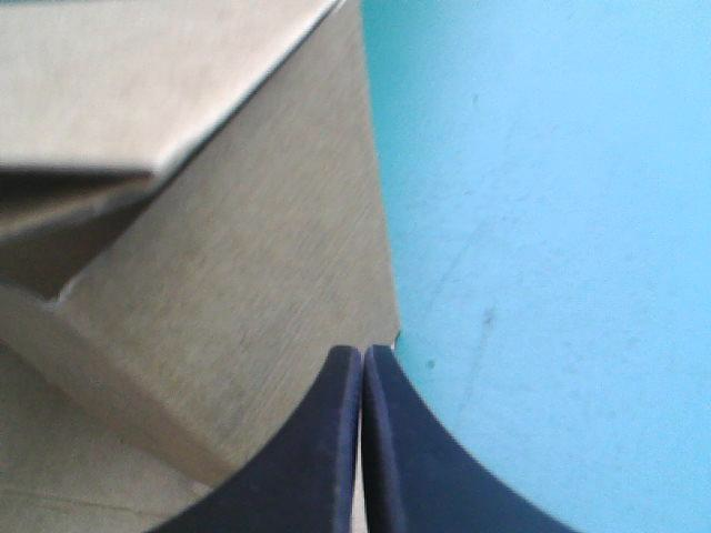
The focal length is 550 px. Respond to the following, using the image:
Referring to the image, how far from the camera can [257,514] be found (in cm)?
6.2

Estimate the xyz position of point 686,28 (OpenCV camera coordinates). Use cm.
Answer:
(21.1, -13.6, 35.3)

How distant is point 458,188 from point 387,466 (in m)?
0.27

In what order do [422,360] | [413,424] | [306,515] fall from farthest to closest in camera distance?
[422,360] → [413,424] → [306,515]

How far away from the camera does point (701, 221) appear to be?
0.29m

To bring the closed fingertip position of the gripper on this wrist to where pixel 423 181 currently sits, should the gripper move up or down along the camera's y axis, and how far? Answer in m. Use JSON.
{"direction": "up", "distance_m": 0.068}

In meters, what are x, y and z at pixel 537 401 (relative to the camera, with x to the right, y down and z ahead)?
(0.089, 0.078, 0.268)

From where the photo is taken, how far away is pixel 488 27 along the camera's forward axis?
381mm

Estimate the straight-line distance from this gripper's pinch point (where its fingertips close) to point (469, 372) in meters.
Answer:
0.17

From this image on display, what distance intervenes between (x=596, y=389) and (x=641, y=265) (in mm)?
71

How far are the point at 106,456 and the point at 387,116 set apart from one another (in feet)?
0.84

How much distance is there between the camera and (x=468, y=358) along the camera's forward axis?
0.28 metres

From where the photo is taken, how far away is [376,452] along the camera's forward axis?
84 mm

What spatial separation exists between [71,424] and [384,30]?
31.9cm

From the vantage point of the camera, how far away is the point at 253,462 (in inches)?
2.94

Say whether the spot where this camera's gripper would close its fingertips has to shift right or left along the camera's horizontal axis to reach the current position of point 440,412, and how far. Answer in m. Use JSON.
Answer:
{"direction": "right", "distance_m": 0.041}

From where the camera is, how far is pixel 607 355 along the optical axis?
0.893 ft

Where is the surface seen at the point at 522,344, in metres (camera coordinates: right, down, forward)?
(0.086, 0.053, 0.281)

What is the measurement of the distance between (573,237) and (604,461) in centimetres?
11.4

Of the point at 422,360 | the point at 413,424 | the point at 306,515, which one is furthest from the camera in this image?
the point at 422,360

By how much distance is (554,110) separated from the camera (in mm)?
341

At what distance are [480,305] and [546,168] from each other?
95 mm

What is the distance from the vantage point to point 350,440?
0.275ft

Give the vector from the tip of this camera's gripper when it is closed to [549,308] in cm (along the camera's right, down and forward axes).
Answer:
(10.0, 0.3, 16.5)

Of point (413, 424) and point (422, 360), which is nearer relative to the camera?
point (413, 424)

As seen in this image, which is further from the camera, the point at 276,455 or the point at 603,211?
the point at 603,211

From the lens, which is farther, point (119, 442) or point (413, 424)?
point (119, 442)
